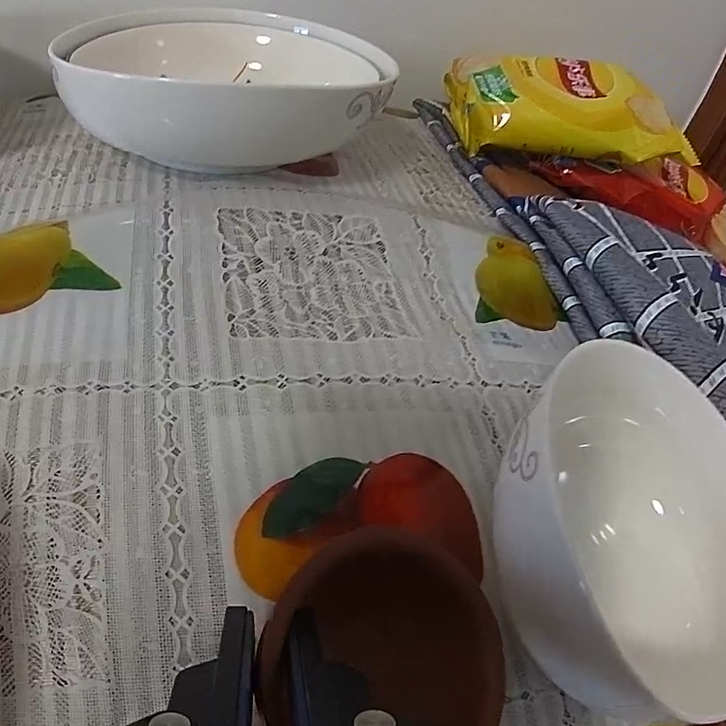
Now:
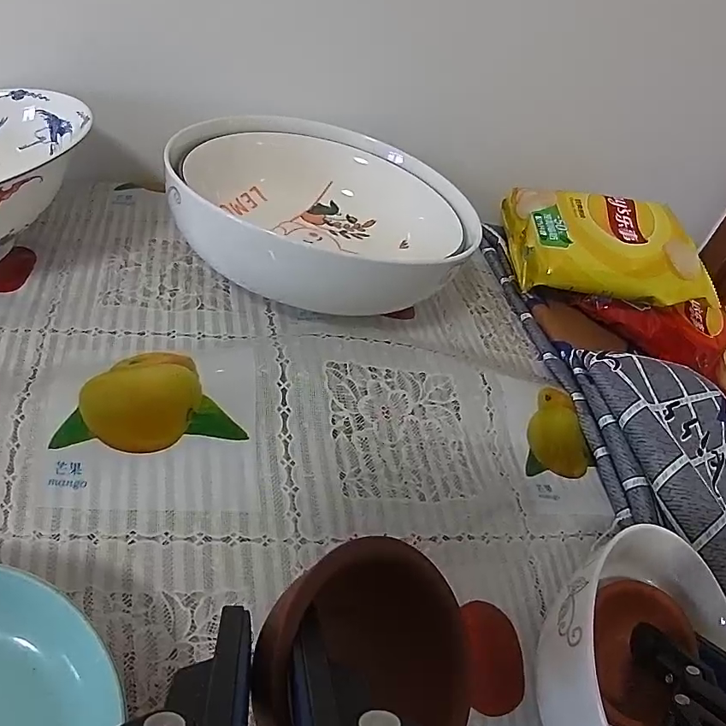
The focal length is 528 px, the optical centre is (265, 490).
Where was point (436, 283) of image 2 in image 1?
[347, 117]
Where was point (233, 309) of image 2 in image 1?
[127, 179]
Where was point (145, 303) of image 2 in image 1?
[35, 185]
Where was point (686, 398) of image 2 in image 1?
[669, 251]
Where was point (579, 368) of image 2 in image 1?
[536, 215]
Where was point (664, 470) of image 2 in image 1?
[647, 309]
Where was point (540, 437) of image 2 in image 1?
[494, 285]
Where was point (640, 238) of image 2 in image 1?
[598, 93]
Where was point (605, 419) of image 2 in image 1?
[569, 262]
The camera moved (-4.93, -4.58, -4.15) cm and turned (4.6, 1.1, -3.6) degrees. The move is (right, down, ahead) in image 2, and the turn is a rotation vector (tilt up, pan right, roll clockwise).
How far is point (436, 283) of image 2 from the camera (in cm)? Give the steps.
In image 1: (347, 117)
Lens distortion: too large to triangulate
Depth by eye ≈ 26.0 cm
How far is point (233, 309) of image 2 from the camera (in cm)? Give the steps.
In image 1: (127, 179)
Lens distortion: too large to triangulate
Depth by eye ≈ 28.9 cm
